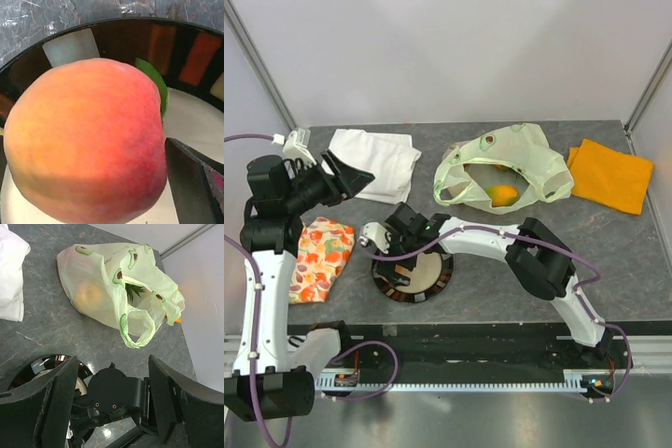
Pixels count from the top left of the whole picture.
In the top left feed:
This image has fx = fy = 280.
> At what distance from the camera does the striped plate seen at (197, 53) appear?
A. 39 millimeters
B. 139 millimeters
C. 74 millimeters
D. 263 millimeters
B
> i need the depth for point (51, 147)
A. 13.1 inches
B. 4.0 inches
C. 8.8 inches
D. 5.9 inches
B
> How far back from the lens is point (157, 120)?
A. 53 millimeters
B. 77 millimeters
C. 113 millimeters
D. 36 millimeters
C
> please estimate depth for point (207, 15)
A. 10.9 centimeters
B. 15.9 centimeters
B
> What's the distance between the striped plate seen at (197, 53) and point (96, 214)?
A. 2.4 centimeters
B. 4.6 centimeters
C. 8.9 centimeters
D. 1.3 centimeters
C
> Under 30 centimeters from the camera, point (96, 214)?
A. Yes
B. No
A
